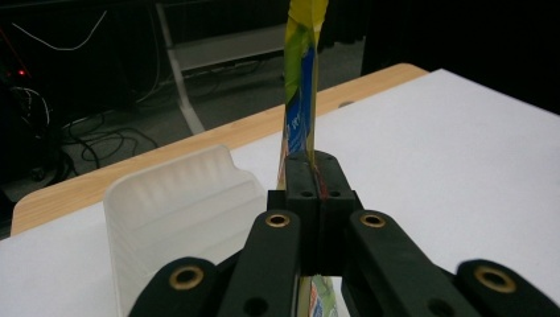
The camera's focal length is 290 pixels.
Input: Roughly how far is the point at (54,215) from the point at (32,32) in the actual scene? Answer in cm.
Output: They're about 131.6 cm apart.
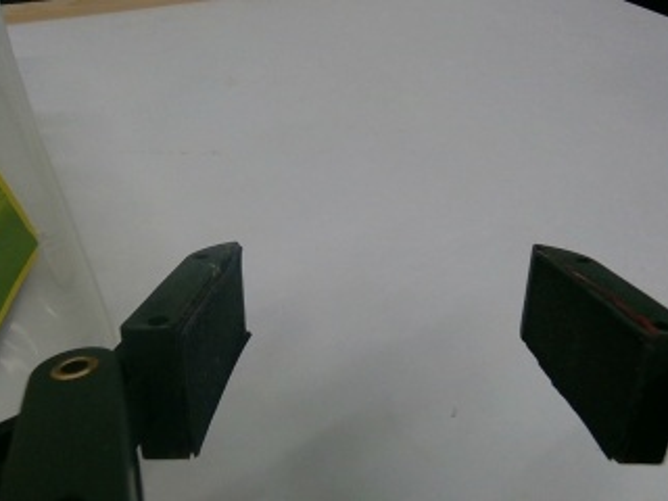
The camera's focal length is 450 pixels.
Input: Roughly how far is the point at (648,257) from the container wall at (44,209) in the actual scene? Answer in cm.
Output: They're about 24.9 cm apart.
